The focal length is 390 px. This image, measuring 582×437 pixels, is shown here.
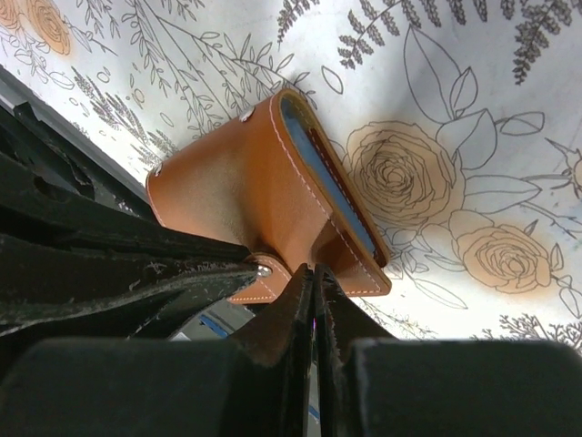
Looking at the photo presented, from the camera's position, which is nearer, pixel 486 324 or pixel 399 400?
pixel 399 400

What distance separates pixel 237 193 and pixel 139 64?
0.230 feet

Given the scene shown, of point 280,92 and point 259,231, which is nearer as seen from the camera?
point 280,92

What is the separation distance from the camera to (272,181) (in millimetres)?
134

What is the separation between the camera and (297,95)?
123 mm

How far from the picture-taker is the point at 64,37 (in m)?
0.186

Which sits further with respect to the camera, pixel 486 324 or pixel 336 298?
pixel 486 324

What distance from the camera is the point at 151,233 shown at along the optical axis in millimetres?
127

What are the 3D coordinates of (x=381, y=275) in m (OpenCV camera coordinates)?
(0.032, 0.020, 0.138)

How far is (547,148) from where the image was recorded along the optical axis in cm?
9.1

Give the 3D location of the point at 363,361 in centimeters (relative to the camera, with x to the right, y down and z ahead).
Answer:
(0.6, 1.3, 3.4)

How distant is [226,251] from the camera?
0.151m

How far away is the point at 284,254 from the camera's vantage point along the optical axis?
0.508 ft

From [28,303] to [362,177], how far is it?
3.76 inches

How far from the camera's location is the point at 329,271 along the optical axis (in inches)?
5.36

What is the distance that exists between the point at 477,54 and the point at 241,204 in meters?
0.094

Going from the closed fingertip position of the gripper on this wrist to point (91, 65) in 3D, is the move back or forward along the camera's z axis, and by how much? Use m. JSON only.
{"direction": "forward", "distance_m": 0.037}

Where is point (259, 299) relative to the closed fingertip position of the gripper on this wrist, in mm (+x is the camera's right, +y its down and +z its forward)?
(-24, 19, 43)

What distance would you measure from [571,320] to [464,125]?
0.070 meters

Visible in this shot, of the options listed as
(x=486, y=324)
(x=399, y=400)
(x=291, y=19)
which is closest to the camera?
(x=399, y=400)

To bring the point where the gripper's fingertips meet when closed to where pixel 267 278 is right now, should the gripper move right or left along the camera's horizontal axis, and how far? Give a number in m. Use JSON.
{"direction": "left", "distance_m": 0.019}

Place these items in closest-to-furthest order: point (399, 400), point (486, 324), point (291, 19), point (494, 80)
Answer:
point (399, 400)
point (494, 80)
point (291, 19)
point (486, 324)

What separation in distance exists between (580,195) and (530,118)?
23 mm

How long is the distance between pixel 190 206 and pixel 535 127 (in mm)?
131

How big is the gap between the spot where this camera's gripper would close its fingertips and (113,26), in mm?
125

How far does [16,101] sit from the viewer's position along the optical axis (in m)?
0.265

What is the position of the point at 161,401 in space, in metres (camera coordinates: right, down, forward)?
(-0.010, 0.015, 0.032)
